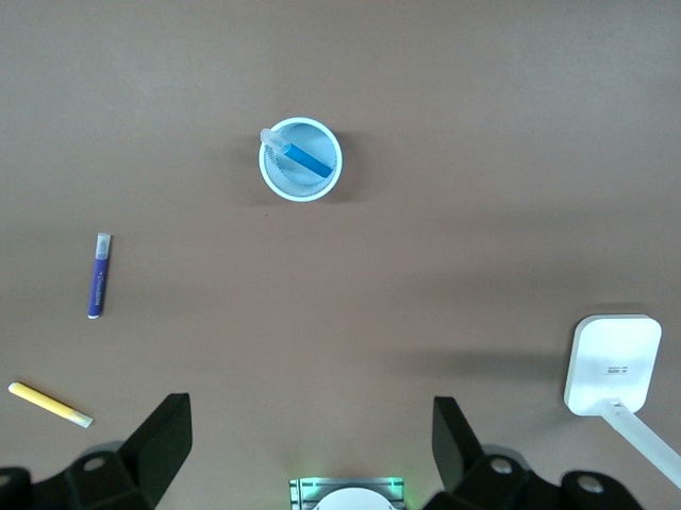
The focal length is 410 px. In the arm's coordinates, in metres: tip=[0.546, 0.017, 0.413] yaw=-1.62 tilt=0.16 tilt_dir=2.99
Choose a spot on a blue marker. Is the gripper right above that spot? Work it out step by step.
Blue marker: pixel (302, 158)
Spot straight below the gripper: (336, 218)
Offset right in the image ≈ -0.037 m
Offset up in the image ≈ 0.082 m
Image right, in the arm's axes = (cos(yaw), sin(yaw)) = (cos(-1.62), sin(-1.62)) = (-0.049, -0.999)
Image up, in the arm's axes = (-sin(yaw), cos(yaw)) = (0.999, -0.049)
Move = offset right · image right + offset up · image up = -0.037 · (-0.049, -0.999) + 0.082 · (0.999, -0.049) = (0.084, 0.033) m
New position = tip + move = (0.546, 0.017) + (0.084, 0.033) = (0.630, 0.050) m
Distance to move = √(0.084² + 0.033²) = 0.090 m
Lined up (within 0.02 m)? 0.090 ≥ 0.02, so no
